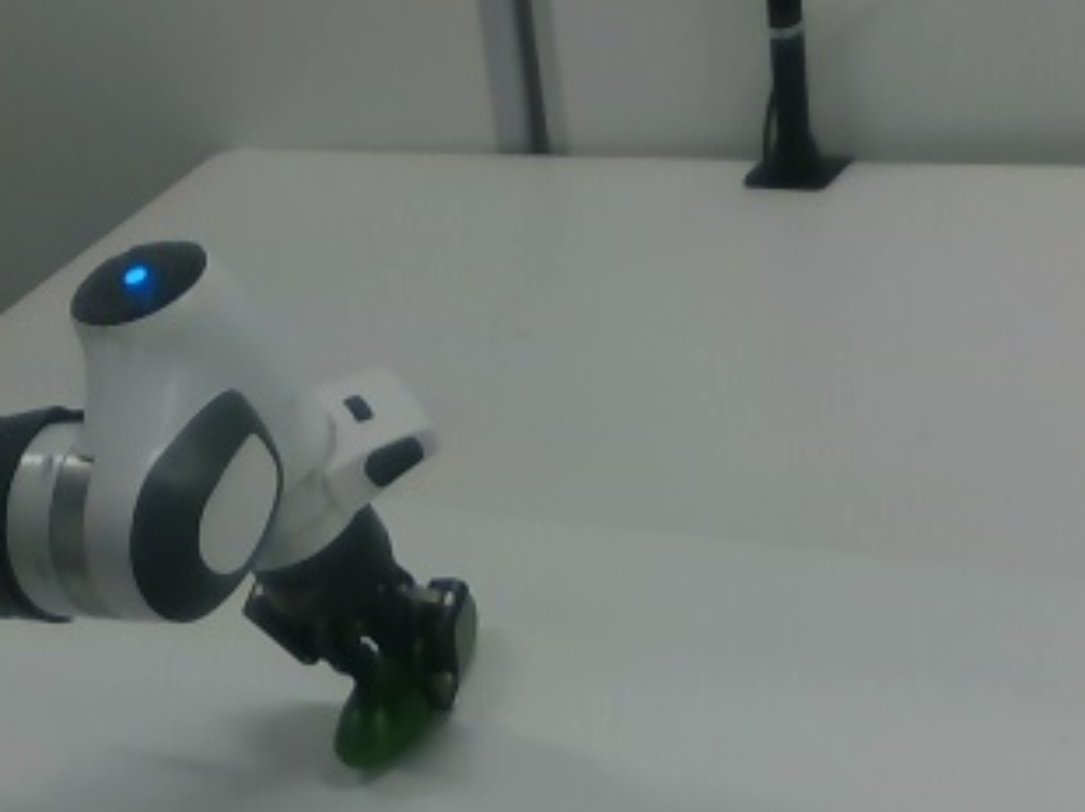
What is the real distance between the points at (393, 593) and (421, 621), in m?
0.052
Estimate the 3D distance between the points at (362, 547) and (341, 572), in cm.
1.8
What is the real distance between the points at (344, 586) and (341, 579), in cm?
0.5
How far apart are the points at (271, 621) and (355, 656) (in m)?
0.058
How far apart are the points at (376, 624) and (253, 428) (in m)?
0.206
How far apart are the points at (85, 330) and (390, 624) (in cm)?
27.4
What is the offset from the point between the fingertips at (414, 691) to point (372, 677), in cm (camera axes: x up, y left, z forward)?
0.8, 2.5, 0.0
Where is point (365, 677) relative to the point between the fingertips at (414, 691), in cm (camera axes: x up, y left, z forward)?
0.9, 2.9, -0.7
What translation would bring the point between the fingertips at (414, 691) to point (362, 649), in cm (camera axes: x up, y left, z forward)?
2.5, 3.1, -1.0
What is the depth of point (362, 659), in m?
1.246
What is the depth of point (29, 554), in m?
0.992
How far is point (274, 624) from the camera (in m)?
1.219
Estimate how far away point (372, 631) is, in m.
1.172
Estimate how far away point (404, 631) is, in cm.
119.7
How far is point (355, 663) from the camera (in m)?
1.241
